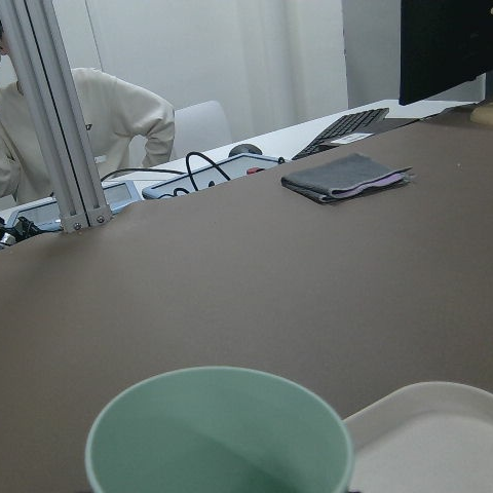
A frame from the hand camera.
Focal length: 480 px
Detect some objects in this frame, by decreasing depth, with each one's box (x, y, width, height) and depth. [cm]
black keyboard: [292, 108, 97, 52], 130.1 cm
black computer mouse: [228, 143, 35, 14], 126.3 cm
gray folded cloth: [281, 154, 130, 49], 61.8 cm

